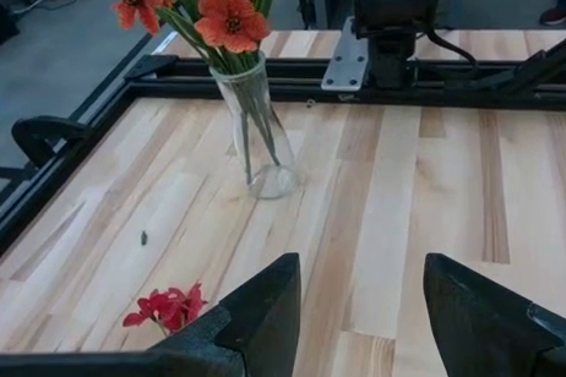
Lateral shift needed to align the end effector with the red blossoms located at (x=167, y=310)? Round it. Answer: Best guess: 5 inches to the left.
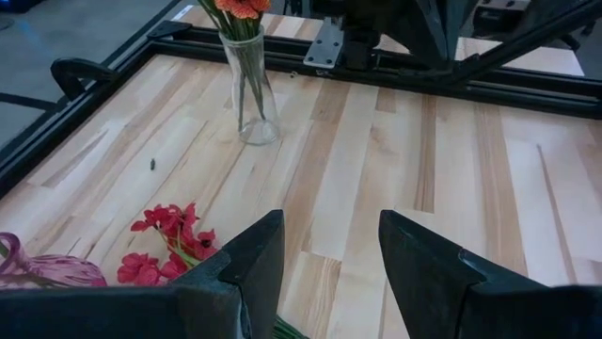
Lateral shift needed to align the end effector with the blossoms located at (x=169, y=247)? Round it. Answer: Best guess: 5 inches to the left.
